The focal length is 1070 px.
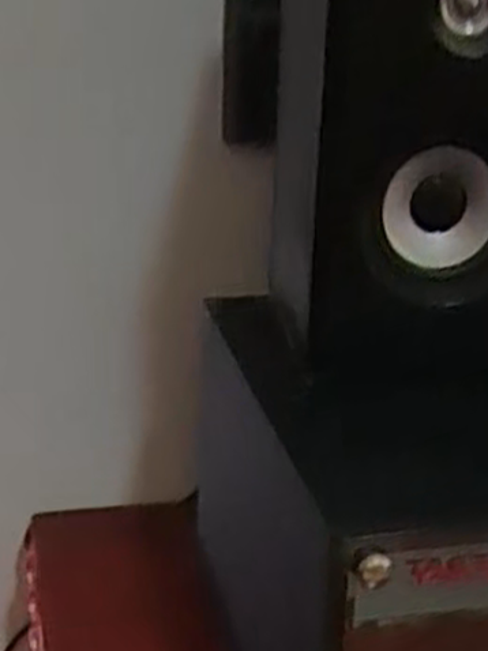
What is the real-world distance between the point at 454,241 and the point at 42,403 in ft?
1.11

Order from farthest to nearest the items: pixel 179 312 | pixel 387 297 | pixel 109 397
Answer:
1. pixel 109 397
2. pixel 179 312
3. pixel 387 297

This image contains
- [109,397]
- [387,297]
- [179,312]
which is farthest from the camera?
[109,397]

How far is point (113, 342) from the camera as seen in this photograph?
68.0cm

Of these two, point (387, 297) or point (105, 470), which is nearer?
point (387, 297)

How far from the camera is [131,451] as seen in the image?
76.9 cm

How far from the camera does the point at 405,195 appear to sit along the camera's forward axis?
48.4 centimetres

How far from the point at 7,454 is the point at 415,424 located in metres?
0.35

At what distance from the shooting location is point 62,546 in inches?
26.48

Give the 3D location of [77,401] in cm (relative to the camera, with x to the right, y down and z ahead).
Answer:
(-11.2, 5.1, 72.8)

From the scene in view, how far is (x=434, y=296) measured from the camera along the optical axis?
1.638 ft

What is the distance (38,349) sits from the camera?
684mm

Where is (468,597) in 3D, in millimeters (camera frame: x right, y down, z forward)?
(130, 157, 603)

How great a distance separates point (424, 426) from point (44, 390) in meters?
0.30

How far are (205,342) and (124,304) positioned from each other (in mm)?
54

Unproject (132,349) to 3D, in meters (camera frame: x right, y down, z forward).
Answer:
(-0.070, 0.016, 0.688)

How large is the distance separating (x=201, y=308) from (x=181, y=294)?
15 mm

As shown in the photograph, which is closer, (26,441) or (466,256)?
(466,256)

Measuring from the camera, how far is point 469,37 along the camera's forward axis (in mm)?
464

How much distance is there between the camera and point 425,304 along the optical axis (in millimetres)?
499

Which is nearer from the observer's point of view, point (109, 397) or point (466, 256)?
point (466, 256)

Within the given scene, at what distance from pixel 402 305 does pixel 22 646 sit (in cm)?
42.8

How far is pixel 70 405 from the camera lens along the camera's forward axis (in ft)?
2.39
